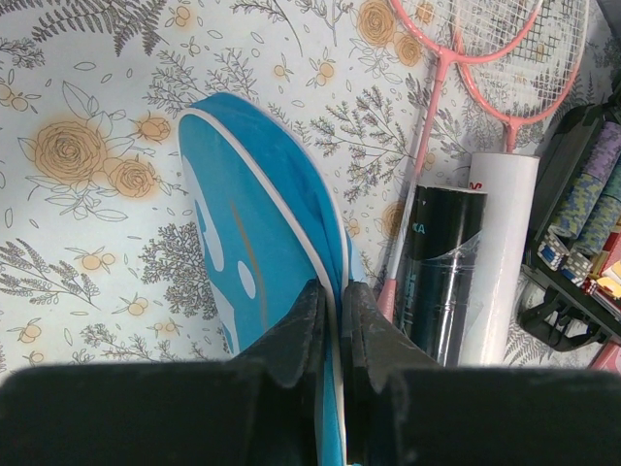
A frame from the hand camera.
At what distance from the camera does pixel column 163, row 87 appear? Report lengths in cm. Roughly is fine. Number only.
31
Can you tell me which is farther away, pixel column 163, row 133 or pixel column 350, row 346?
pixel column 163, row 133
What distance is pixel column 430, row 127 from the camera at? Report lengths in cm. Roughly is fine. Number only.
40
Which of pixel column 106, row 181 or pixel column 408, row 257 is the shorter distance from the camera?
pixel column 106, row 181
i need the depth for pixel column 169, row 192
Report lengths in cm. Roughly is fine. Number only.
32
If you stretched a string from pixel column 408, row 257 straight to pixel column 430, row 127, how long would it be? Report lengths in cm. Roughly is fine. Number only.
13
